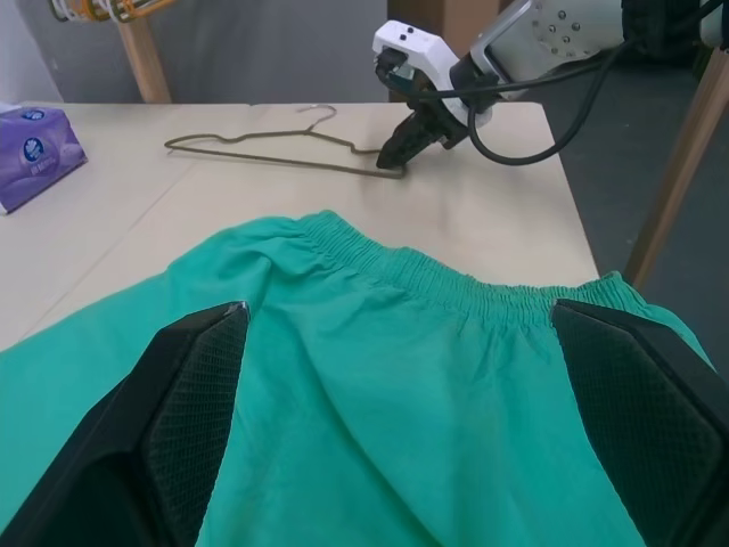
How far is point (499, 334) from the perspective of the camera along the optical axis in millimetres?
263

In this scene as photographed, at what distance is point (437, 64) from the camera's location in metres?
0.358

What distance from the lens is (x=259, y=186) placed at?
1.498ft

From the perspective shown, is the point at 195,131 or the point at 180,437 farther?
the point at 195,131

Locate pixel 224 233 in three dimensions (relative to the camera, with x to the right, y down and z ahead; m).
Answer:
(-0.101, -0.031, 0.323)

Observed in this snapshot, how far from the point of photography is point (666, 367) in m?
0.068

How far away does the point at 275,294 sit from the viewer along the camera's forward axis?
294 mm

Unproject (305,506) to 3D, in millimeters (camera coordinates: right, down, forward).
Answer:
(-26, 100, 194)

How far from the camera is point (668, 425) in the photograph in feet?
0.218

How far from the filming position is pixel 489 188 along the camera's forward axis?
17.02 inches

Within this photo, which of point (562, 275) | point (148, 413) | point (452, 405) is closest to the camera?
point (148, 413)

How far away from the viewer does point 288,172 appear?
0.475m

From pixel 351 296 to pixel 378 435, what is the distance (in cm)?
9.3

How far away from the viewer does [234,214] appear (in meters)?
0.417

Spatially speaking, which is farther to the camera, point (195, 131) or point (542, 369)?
point (195, 131)

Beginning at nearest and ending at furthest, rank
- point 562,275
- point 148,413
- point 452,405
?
point 148,413 → point 452,405 → point 562,275

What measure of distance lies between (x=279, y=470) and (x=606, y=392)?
16.5 cm

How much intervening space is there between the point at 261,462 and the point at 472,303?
151 millimetres

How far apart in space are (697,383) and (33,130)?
57.4cm

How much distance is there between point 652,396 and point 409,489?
0.431 ft

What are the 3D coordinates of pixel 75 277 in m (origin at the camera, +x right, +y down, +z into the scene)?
(-0.231, 0.001, 0.356)

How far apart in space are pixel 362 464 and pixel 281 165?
0.360m

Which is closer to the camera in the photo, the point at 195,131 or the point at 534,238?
the point at 534,238
